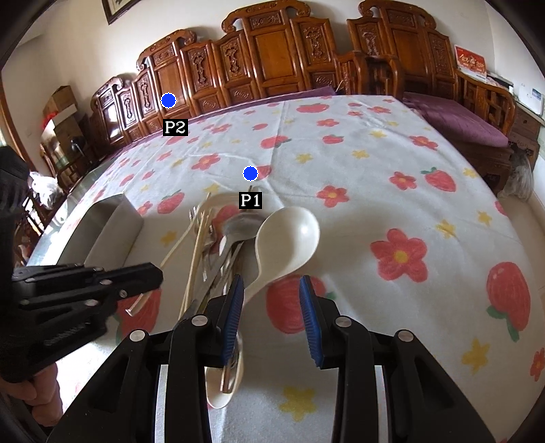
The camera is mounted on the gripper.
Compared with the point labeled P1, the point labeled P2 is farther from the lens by 31.9 in.
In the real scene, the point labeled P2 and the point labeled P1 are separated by 51.9 in, point to point.
